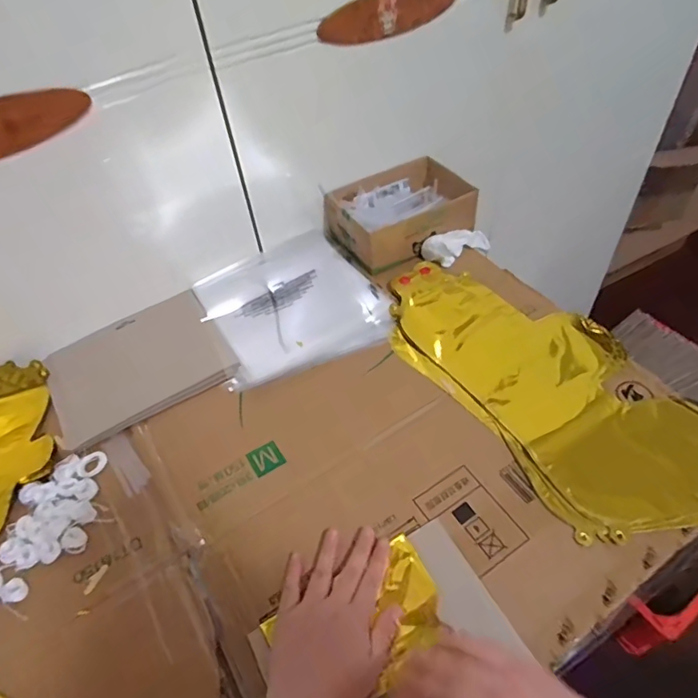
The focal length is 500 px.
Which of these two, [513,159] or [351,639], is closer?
[351,639]

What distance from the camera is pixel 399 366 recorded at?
59.8cm

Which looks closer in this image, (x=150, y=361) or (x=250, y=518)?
(x=250, y=518)

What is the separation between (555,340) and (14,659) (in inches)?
24.16

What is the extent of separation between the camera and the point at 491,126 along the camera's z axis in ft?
4.211

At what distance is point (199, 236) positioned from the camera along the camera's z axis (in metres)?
0.689

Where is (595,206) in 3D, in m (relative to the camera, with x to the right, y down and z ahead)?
(0.643, -0.372, 1.309)

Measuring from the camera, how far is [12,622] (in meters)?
0.438

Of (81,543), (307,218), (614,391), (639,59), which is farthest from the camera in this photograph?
(639,59)

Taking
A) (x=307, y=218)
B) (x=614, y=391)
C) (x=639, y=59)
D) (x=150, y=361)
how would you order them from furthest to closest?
(x=639, y=59), (x=307, y=218), (x=150, y=361), (x=614, y=391)

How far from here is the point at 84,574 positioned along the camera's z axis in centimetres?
46.3

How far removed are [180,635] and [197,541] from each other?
0.078 metres

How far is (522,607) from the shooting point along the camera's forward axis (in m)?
0.426

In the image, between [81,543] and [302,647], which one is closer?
[302,647]

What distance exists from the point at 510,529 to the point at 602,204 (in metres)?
1.116

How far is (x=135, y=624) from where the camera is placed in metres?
0.432

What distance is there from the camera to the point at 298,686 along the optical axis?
367mm

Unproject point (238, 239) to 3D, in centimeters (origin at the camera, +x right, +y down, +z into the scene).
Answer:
(-15.7, -15.6, 71.8)

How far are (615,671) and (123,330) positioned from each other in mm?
941

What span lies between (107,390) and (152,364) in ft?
0.193

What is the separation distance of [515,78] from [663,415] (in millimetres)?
965

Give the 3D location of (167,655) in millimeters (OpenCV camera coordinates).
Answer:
(-151, 255, 418)

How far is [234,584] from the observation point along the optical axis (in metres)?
0.449
